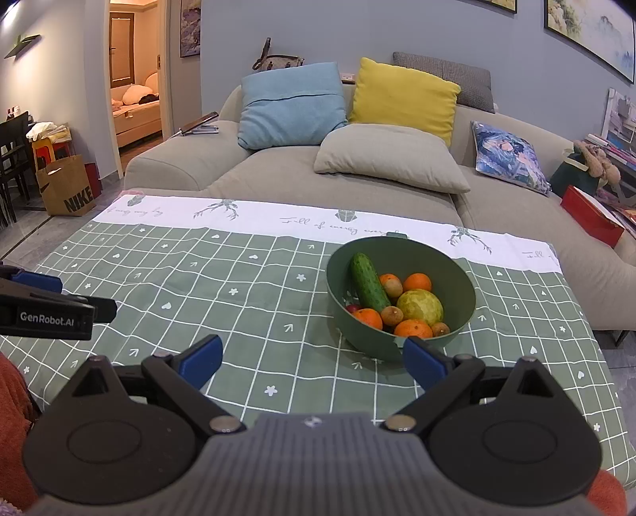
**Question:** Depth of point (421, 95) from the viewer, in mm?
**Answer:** 1005mm.

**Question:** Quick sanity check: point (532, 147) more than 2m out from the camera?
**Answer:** No

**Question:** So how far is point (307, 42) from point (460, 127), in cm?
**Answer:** Looks like 85.0cm.

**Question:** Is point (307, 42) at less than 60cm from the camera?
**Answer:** No

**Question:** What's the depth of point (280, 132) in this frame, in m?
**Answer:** I'd say 1.060m.

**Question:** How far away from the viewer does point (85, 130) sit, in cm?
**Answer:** Roughly 157.4cm.

